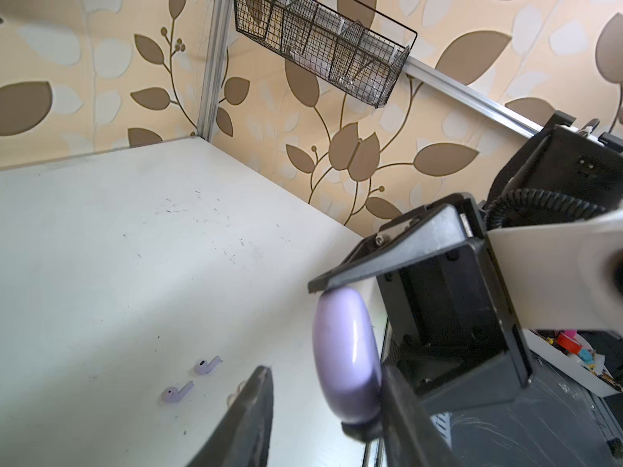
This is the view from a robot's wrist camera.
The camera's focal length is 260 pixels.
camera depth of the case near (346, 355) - 3.7 inches
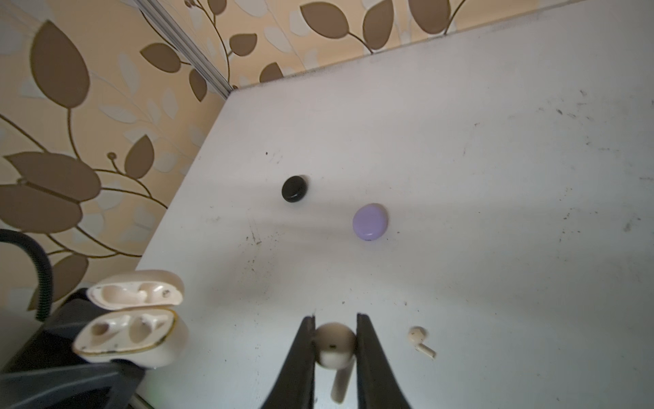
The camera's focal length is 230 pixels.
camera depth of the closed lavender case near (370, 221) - 13.0 inches
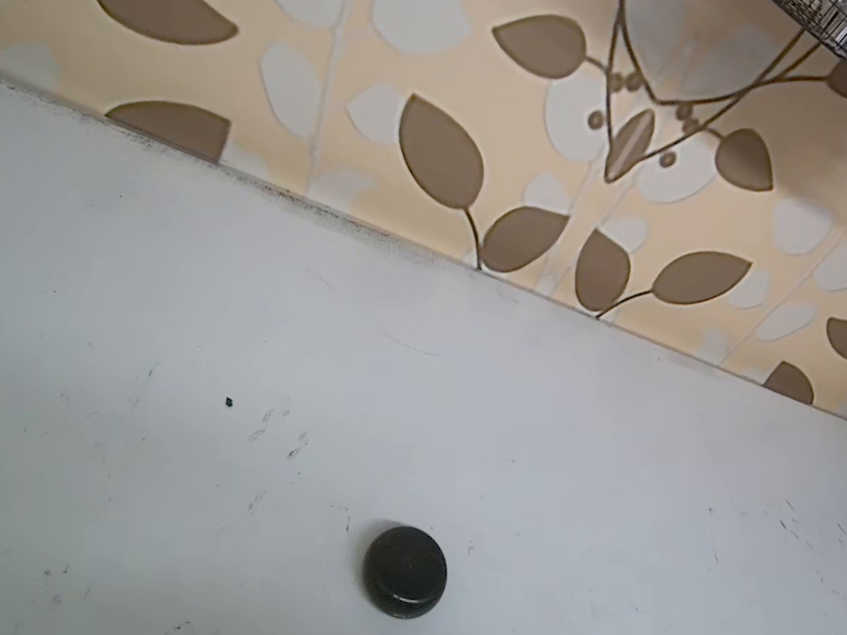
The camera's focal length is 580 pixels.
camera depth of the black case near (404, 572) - 12.9 inches
